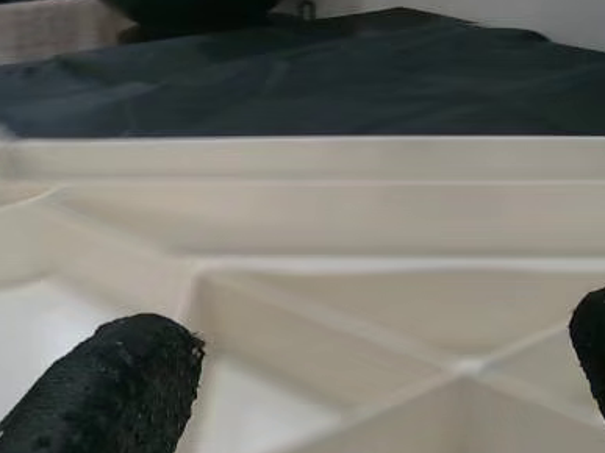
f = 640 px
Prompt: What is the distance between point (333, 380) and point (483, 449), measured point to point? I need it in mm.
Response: 45

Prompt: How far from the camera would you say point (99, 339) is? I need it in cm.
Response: 8

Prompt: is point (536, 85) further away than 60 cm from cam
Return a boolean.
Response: false

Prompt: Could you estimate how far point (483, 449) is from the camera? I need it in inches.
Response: 6

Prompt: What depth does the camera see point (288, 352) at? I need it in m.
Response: 0.18

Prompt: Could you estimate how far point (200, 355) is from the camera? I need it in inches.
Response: 4

